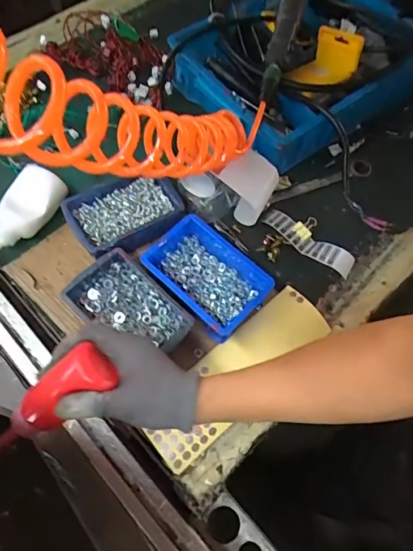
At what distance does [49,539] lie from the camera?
426mm

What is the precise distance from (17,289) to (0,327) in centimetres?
5.5

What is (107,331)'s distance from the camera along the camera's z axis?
0.370 metres

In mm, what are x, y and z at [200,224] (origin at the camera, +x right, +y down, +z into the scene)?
(-8, -66, 547)

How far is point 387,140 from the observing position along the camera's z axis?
0.680m

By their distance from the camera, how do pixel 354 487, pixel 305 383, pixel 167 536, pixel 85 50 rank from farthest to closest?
pixel 354 487, pixel 85 50, pixel 167 536, pixel 305 383

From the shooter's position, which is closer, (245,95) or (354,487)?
(245,95)

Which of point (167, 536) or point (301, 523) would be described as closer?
point (167, 536)

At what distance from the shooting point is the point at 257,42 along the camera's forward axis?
67.9 centimetres

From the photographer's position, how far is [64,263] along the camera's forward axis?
22.54 inches

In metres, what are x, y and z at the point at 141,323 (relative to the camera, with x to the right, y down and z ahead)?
(-0.079, 0.059, 0.509)

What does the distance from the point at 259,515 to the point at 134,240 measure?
821 mm

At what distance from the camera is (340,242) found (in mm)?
605

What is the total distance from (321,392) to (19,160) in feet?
1.749

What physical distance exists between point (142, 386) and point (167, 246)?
0.238m

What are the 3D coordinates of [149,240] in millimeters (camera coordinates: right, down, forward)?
(-79, -49, 578)

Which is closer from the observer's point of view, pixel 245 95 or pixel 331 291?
pixel 331 291

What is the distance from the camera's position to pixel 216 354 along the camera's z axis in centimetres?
52.2

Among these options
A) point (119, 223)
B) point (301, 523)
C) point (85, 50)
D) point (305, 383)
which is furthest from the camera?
point (301, 523)

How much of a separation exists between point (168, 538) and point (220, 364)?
19.7 cm

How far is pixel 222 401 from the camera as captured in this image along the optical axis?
1.215ft

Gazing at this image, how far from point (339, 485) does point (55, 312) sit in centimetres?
74.1

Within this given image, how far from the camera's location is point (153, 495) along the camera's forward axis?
473 mm
